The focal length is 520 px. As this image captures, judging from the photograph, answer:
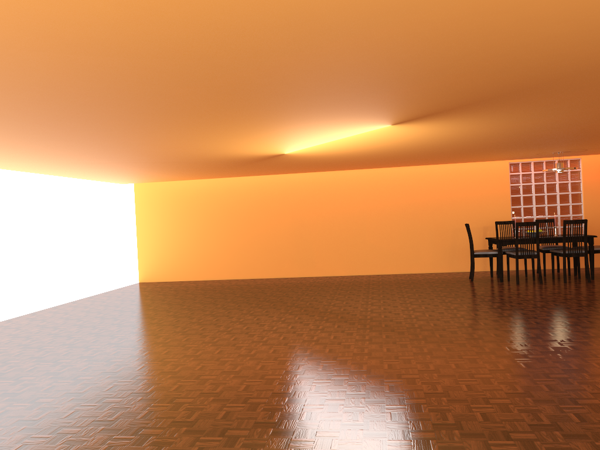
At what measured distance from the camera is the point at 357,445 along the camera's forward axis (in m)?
2.22

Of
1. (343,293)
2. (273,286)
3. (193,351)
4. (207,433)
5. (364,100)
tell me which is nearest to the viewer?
(207,433)

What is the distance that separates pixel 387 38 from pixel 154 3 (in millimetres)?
964

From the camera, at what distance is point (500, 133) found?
5.08 m

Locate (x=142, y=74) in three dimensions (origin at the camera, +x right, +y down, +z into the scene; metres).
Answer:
(-0.77, -0.73, 2.52)

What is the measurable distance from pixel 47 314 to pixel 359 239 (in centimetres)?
475

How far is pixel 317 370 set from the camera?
3.33 meters

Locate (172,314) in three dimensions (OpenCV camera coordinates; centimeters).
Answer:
(-140, 98, 572)

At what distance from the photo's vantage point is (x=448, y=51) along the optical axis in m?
2.39

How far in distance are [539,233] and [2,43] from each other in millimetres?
6769

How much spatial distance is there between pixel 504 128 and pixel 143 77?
11.2 ft

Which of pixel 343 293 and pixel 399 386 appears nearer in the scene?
pixel 399 386

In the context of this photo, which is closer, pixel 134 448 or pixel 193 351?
pixel 134 448

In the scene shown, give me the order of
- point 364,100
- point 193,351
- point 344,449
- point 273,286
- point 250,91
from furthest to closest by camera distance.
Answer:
1. point 273,286
2. point 193,351
3. point 364,100
4. point 250,91
5. point 344,449

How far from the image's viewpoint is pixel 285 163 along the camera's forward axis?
6.82 meters

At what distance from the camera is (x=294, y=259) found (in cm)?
878

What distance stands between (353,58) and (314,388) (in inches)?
71.3

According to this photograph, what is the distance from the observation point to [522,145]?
611 centimetres

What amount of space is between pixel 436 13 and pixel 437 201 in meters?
6.72

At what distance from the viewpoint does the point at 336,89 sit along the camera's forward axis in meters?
3.01

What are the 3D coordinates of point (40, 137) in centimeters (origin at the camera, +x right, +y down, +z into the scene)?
(-204, -68, 408)

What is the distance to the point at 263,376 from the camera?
326cm

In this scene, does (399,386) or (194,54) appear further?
(399,386)
